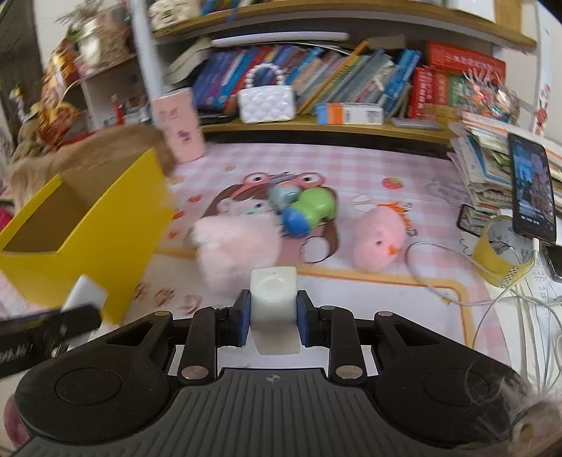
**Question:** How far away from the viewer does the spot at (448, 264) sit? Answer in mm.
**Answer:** 259

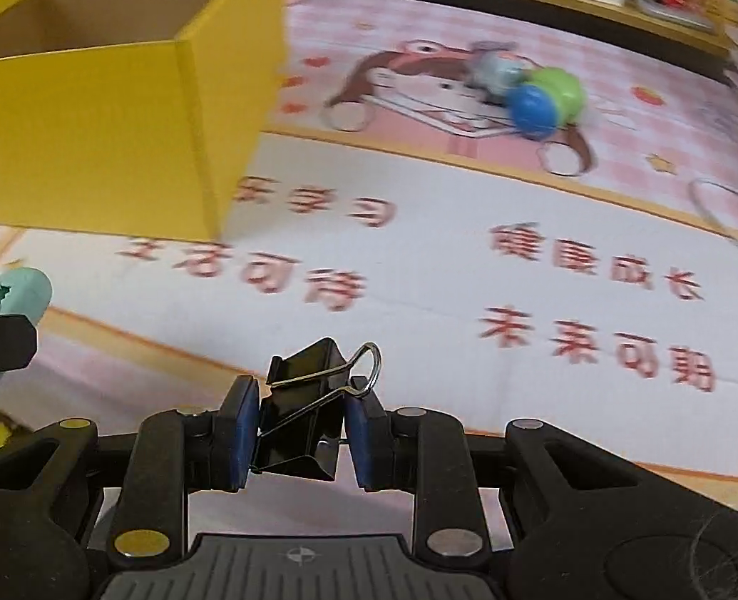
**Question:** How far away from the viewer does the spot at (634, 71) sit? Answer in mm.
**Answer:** 499

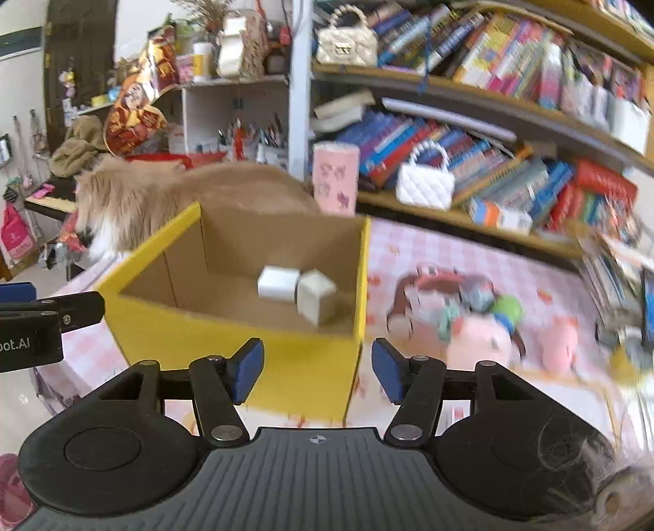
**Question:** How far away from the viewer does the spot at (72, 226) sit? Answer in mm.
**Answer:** 574

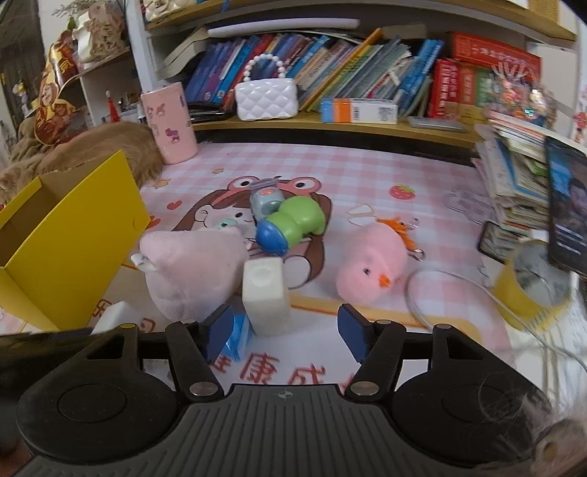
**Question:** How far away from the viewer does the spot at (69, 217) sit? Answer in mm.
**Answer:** 216

